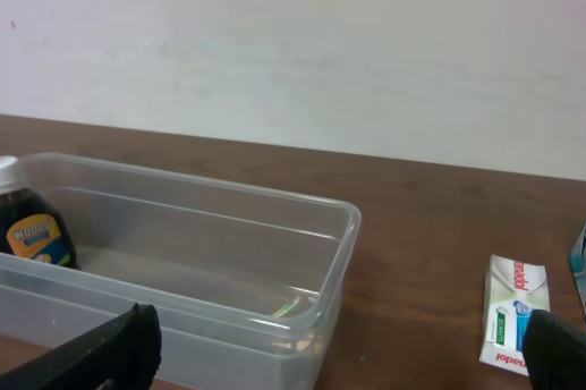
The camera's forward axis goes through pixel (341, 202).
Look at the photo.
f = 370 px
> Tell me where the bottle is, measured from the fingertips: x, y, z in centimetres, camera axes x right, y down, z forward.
(-25.7, -1.1, 20.2)
